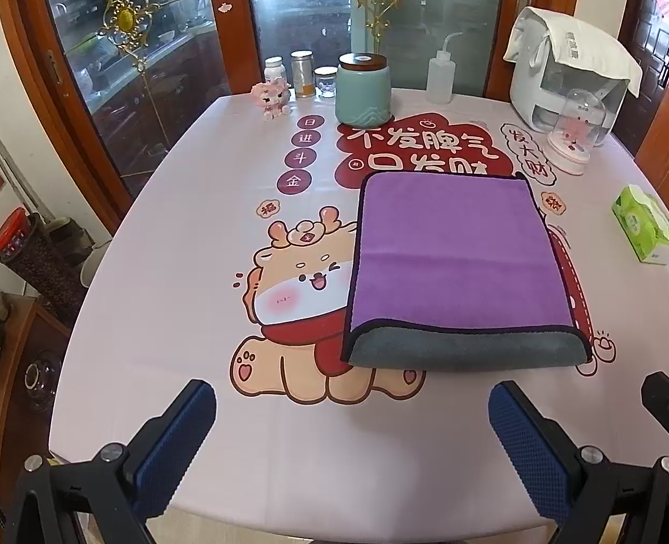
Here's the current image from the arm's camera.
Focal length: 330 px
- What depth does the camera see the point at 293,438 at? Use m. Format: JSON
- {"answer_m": 0.289}
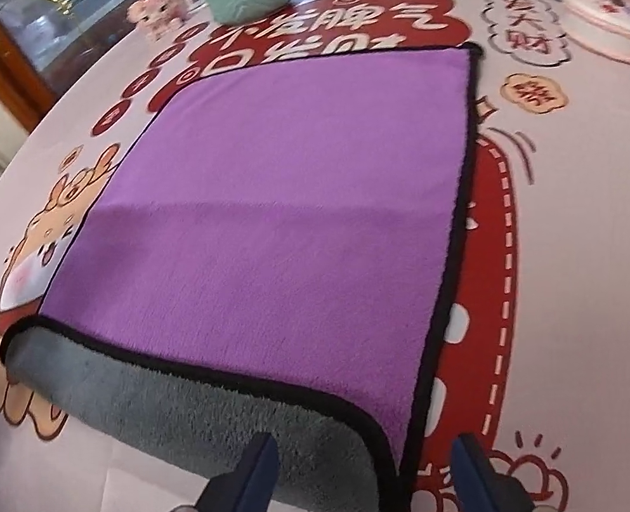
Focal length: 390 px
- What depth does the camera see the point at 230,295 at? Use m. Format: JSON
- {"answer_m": 0.201}
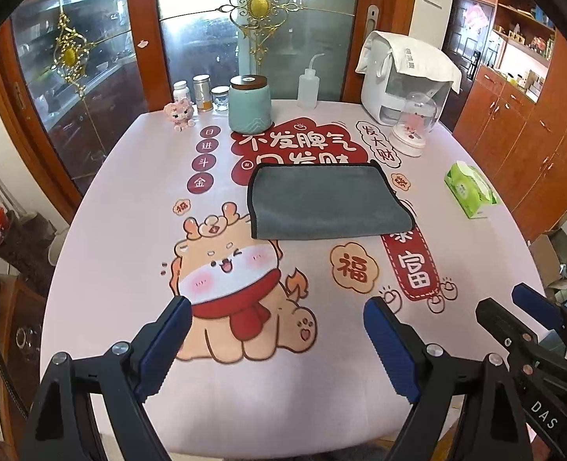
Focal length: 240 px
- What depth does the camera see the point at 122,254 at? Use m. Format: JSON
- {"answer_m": 0.356}
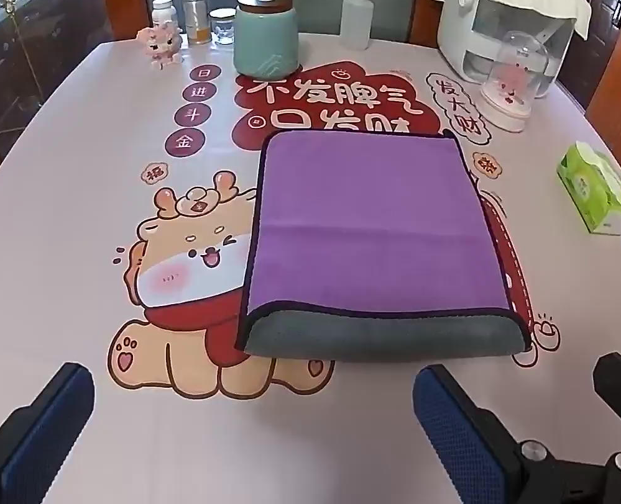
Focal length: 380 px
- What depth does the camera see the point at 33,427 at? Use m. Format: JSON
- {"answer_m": 0.064}
